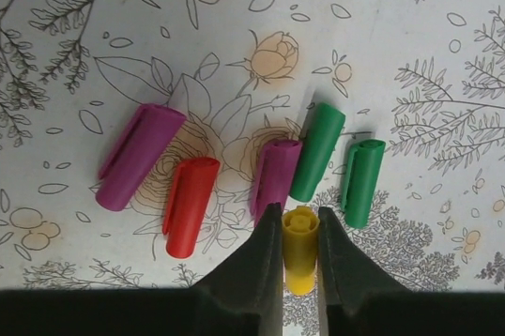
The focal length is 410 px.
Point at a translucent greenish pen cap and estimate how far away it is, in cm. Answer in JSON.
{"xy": [365, 155], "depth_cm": 17.3}
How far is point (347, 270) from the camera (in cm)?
8.7
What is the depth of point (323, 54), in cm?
15.7
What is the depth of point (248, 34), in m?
0.14
